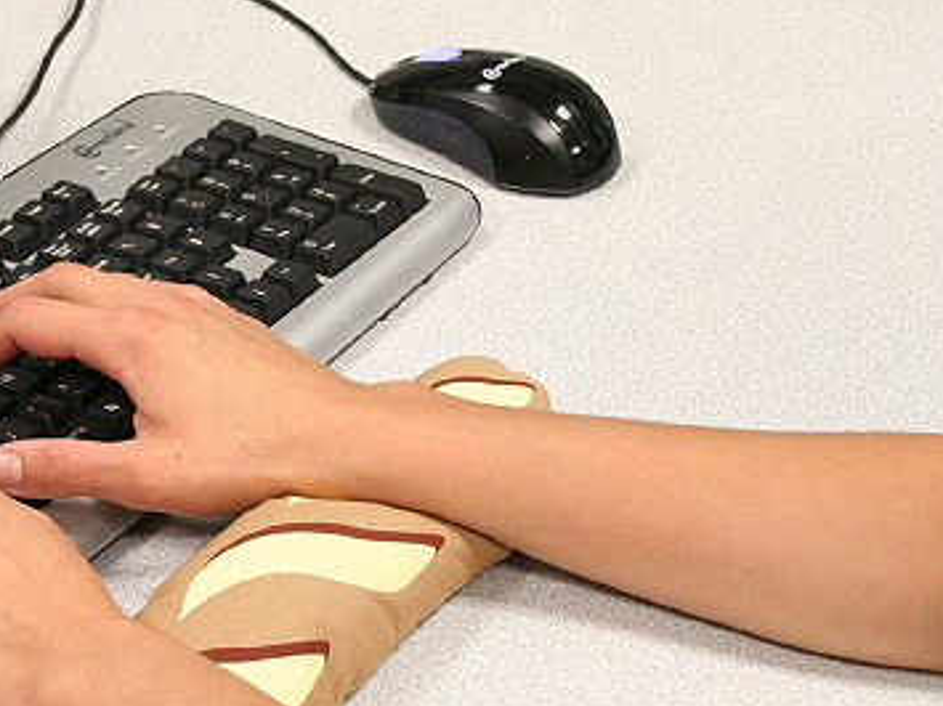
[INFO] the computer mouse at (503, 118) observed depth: 113.3 cm
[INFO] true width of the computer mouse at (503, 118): 5.1 cm
